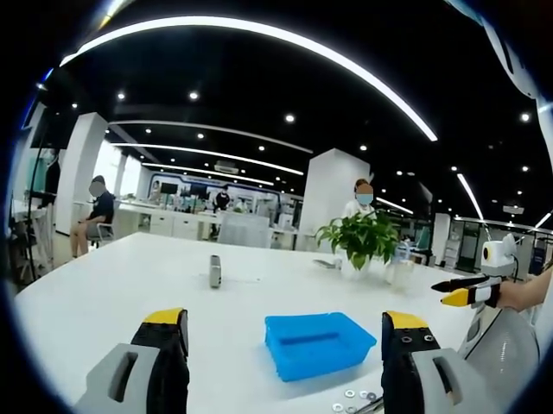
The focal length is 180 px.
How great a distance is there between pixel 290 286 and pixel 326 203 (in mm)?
2596

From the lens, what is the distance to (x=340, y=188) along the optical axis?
3070 mm

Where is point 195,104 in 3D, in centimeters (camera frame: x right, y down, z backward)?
(-158.0, -207.7, -237.7)

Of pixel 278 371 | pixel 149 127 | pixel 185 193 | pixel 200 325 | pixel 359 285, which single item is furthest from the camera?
pixel 185 193

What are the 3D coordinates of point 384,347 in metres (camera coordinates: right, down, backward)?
(0.055, 0.070, -0.074)

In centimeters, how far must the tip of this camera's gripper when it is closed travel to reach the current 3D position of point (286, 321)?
21.6

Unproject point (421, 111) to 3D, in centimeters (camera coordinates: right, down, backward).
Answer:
(159.8, -133.6, -140.4)

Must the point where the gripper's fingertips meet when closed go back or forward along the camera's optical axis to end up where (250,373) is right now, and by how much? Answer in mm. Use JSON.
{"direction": "forward", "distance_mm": 83}

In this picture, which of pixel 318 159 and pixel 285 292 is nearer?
pixel 285 292

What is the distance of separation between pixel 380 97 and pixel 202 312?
2.683 meters

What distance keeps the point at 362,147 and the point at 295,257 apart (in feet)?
9.589

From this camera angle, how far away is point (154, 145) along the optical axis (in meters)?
3.543

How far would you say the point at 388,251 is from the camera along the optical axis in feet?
2.342

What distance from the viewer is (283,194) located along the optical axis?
5.213 m

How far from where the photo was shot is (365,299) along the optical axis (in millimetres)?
542

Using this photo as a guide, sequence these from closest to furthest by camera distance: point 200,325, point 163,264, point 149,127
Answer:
point 200,325
point 163,264
point 149,127

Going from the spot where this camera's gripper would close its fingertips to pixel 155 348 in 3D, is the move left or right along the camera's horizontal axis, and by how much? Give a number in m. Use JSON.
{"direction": "left", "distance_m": 0.062}

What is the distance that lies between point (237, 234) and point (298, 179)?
375.3 centimetres

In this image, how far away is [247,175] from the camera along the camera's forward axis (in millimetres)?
5179

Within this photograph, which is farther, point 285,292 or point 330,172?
point 330,172

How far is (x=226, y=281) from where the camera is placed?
0.539 m

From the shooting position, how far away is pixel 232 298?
0.435 m

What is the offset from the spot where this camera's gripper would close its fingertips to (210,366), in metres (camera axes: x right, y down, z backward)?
(-0.116, 0.152, -0.074)

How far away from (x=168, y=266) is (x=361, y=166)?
3.504m

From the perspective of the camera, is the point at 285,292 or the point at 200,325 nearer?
the point at 200,325

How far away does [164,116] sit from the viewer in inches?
101.85

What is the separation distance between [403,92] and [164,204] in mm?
5605
